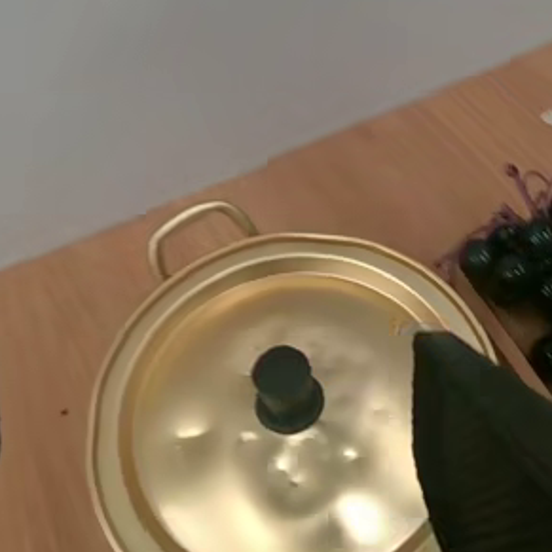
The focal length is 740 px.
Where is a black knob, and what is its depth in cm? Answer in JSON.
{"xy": [291, 401], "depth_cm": 27.4}
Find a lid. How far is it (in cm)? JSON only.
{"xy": [257, 488], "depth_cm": 27.8}
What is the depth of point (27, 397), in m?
0.402
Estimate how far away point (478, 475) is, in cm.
8.8
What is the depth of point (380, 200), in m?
0.454
